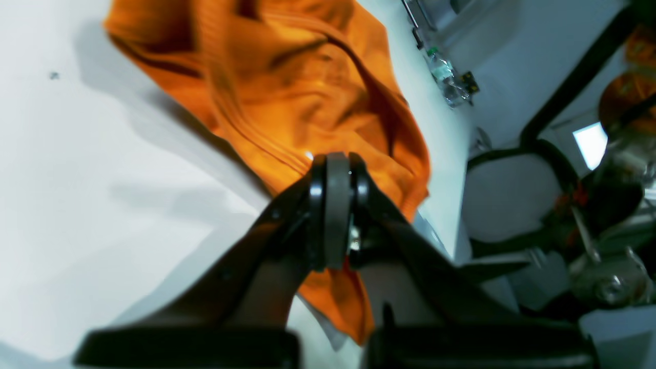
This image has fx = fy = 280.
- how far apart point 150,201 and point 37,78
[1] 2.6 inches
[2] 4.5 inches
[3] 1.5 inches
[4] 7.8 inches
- [1] 2.6 inches
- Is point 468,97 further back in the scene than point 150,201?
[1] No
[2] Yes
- [2] Yes
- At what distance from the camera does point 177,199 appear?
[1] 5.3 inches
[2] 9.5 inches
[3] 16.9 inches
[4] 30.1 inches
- [1] 5.3 inches
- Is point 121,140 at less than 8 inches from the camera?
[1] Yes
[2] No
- [1] Yes
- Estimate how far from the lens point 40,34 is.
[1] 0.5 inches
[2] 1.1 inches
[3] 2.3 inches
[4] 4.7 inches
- [4] 4.7 inches
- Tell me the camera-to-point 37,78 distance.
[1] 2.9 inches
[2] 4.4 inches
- [2] 4.4 inches
